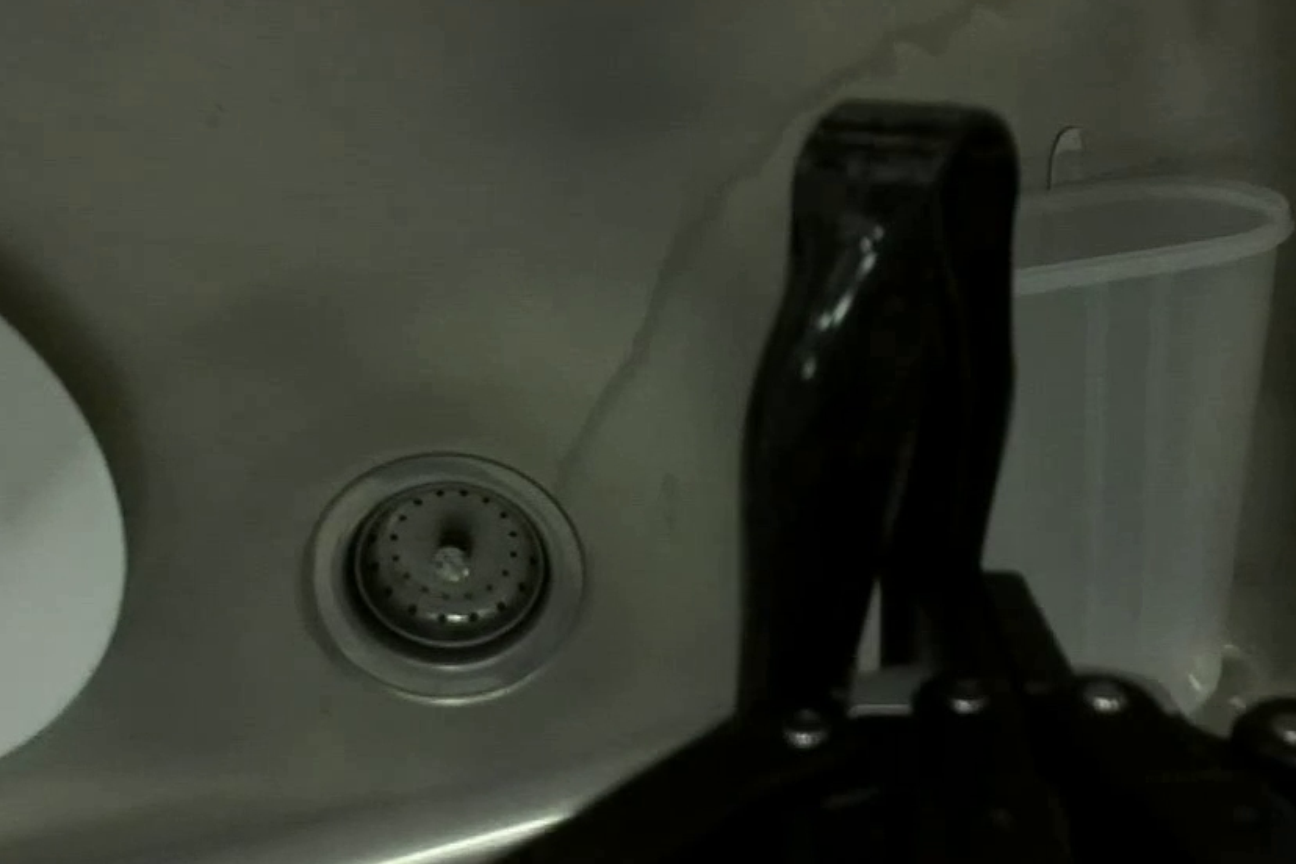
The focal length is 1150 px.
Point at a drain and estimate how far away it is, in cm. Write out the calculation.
Pixel: (450, 564)
Edges: (313, 577), (581, 577)
Size in the image = 581 - 313 = 268 px
True size ≈ 11.0 cm
Distance from the camera = focal length × true size / size in the image = 1150 × 11.0 / 268 = 47.2 cm
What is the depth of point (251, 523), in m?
0.459
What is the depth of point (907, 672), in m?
0.149
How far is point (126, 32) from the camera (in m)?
0.378
